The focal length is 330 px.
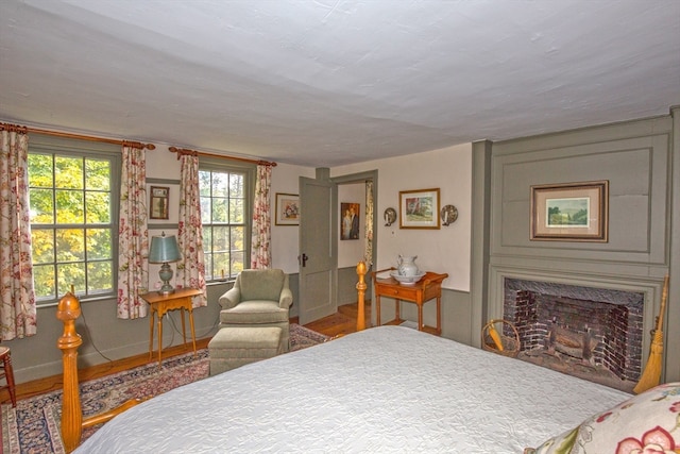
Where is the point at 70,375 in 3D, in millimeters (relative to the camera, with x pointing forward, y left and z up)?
(1501, 1228, -678)

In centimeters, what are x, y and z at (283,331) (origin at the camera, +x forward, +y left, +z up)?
(347, 60, -110)

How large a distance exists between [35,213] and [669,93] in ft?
17.4

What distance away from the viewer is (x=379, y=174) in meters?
4.64

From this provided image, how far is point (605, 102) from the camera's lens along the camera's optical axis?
7.82 feet

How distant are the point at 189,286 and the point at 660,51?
14.6 feet

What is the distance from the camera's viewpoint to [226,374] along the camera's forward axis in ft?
5.17

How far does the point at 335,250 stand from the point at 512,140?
9.62 ft

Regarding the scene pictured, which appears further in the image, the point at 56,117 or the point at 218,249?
the point at 218,249

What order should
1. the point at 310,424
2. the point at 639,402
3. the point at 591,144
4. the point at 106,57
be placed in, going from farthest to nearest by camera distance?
the point at 591,144 → the point at 106,57 → the point at 310,424 → the point at 639,402

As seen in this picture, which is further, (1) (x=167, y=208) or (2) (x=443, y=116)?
(1) (x=167, y=208)

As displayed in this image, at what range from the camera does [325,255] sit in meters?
5.11

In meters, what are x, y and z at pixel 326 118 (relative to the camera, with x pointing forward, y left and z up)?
(2.78, 0.11, 0.92)

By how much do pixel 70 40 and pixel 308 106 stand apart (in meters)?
1.40

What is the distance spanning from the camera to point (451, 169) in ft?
12.7

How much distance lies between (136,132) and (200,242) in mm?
1397

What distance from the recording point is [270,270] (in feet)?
13.7

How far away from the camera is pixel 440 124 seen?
117 inches

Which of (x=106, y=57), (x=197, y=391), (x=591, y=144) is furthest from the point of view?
(x=591, y=144)

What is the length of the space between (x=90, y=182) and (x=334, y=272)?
10.9 feet

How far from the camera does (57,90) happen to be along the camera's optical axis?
7.28ft

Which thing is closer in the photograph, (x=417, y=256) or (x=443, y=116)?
(x=443, y=116)

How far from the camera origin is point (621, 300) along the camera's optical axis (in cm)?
294
